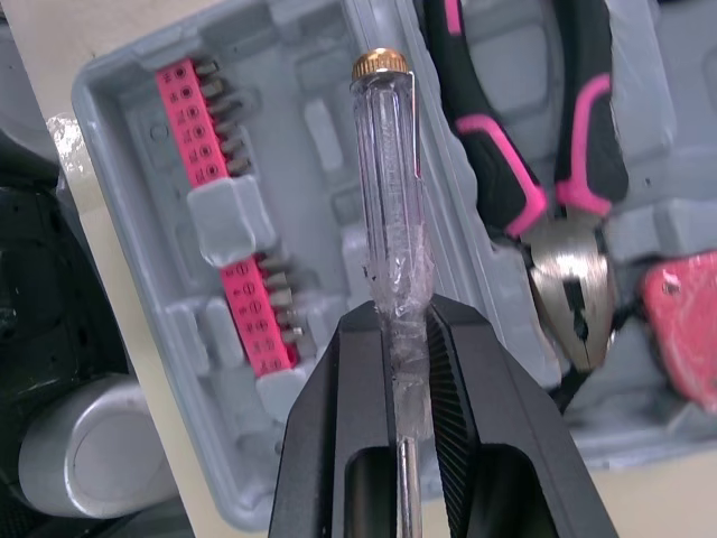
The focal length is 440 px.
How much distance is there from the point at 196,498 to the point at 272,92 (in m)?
0.19

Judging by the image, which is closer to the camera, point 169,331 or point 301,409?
point 301,409

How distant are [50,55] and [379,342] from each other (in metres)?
0.21

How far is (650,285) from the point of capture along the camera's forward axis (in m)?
0.15

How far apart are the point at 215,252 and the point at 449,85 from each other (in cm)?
10.6

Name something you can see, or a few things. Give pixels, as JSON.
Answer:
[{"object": "clear-handled screwdriver", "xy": [389, 191]}]

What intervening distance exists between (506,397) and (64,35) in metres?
0.23

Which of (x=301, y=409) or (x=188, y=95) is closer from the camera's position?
(x=301, y=409)

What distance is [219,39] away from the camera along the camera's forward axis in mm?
164

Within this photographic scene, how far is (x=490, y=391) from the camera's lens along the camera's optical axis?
6.4cm

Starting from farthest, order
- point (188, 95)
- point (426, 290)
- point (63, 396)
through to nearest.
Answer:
point (63, 396) > point (188, 95) > point (426, 290)

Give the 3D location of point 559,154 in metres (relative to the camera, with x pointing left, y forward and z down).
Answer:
(-0.069, 0.149, -0.040)

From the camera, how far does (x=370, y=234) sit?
0.313 ft

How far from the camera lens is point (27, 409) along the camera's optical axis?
0.29 metres

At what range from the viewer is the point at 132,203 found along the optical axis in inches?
6.86

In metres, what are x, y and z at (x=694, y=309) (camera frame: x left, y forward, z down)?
(-0.112, 0.145, 0.013)

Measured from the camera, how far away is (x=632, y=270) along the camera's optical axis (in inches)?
6.06

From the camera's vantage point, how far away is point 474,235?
0.16m
